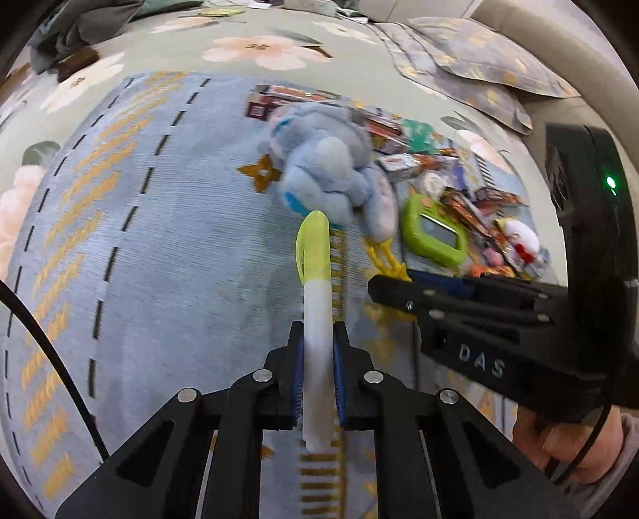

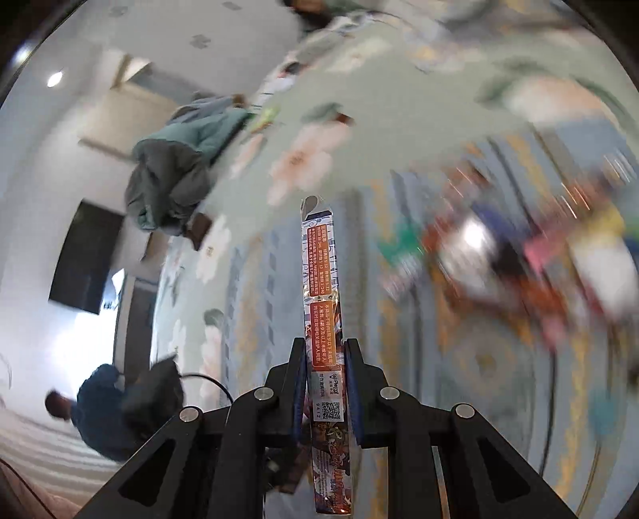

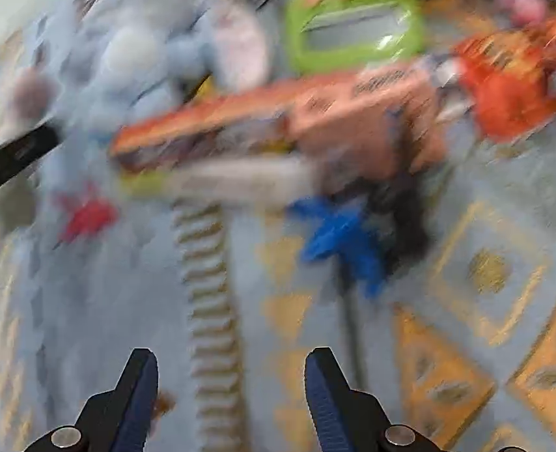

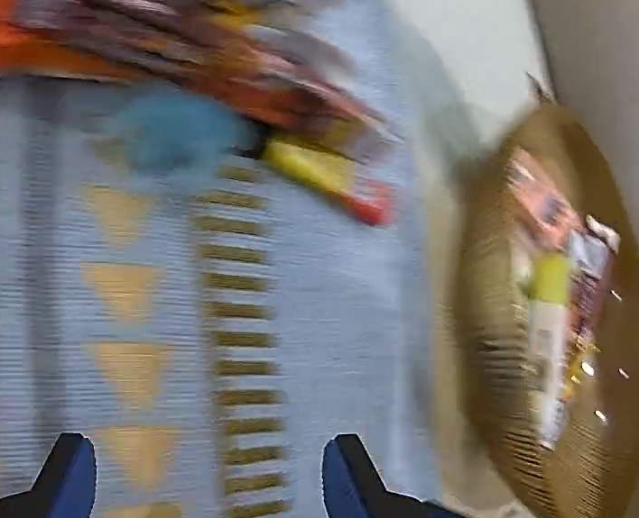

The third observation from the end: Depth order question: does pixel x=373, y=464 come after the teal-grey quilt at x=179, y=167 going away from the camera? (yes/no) No.
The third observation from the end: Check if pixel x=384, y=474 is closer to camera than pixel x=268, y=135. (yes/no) Yes.
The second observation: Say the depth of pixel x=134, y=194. Approximately 71.3 cm.
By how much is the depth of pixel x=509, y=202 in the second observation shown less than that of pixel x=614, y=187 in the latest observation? 22.2 cm.
